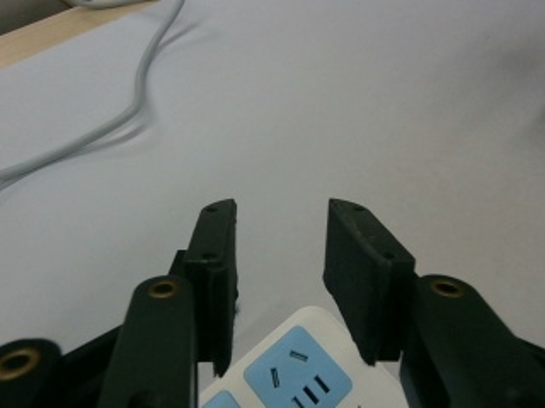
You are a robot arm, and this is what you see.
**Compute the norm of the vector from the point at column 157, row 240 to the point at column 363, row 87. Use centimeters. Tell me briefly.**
I get 22 centimetres.

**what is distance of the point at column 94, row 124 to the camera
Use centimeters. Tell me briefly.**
Close to 28 centimetres.

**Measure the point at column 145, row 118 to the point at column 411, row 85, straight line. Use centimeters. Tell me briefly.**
Around 23 centimetres.

